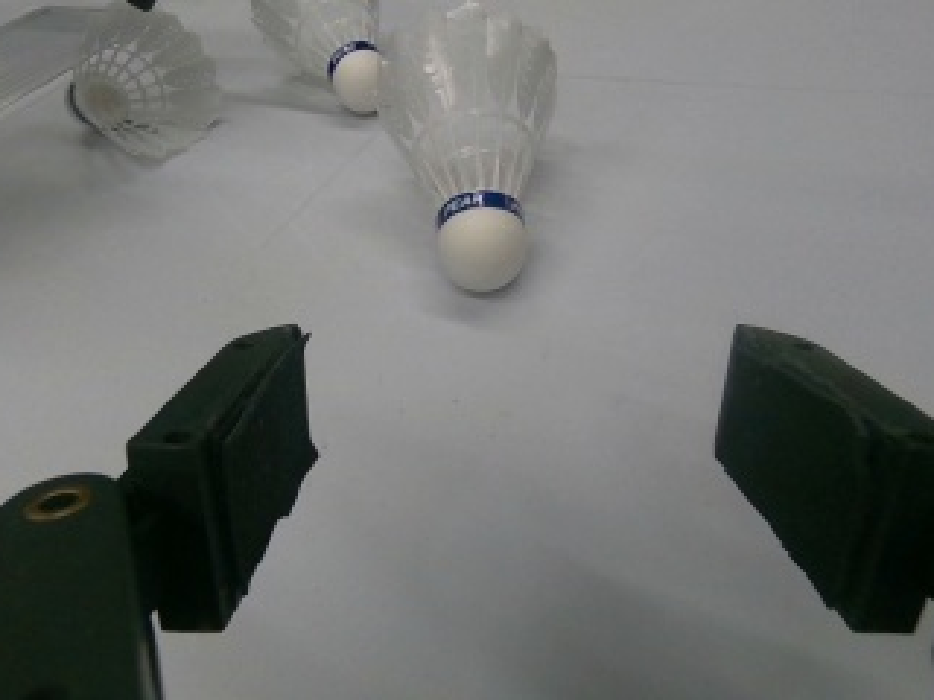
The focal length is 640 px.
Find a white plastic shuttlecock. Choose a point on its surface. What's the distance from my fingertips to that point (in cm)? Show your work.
Where the fingertips would meet: at (513, 386), depth ≈ 11.2 cm
White plastic shuttlecock: at (471, 65), depth ≈ 18.4 cm
Forward = object depth - fingertip depth = 18.4 - 11.2 = 7.2 cm
Right of the fingertips ≈ -0.6 cm
Down from the fingertips ≈ -8.9 cm
Distance = sqrt(forward^2 + right^2 + down^2) = sqrt(7.2^2 + (-0.6)^2 + (-8.9)^2) = 11.5 cm
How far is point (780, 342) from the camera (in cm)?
8.9
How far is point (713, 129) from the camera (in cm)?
22.8
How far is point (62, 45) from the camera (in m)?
0.420
